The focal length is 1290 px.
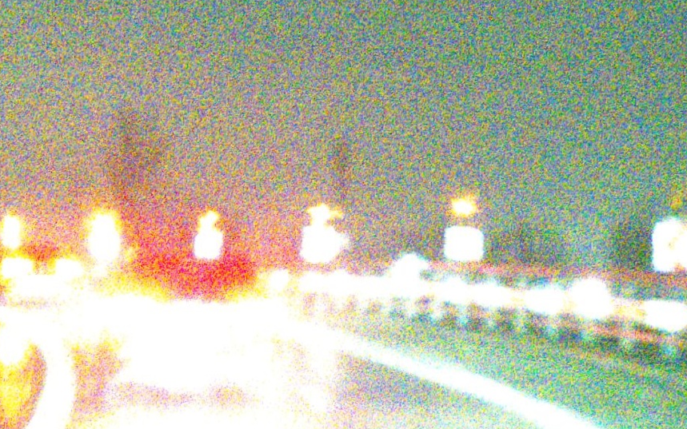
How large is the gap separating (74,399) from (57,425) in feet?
5.00

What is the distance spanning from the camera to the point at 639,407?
11.6m

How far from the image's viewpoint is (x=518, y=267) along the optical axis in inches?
982

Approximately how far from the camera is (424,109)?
25085 mm

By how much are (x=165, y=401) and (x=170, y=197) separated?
91.8 ft

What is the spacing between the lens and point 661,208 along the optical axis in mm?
17486

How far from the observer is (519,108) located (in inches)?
985

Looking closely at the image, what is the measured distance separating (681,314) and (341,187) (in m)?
17.0

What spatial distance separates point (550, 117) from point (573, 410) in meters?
14.1

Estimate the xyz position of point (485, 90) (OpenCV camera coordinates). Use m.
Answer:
(2.74, -2.28, 24.93)

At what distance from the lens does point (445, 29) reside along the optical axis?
81.7 ft

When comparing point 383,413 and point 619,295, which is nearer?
point 383,413

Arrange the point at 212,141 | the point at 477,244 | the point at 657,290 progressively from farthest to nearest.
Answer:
the point at 212,141 > the point at 477,244 > the point at 657,290

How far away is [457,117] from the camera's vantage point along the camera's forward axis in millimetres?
25091

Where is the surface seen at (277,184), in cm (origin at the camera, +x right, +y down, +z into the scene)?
(-164, -71, 3247)

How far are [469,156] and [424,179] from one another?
98 cm

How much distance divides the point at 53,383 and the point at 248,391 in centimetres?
299

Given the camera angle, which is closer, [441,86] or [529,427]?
[529,427]

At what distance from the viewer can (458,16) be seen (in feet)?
81.7

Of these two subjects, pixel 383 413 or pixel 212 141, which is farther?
pixel 212 141

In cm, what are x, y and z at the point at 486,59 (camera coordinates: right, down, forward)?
(275, -284, 2488)

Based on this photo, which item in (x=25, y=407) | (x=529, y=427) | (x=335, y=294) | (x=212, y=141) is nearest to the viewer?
(x=529, y=427)

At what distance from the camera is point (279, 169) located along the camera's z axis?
131 feet
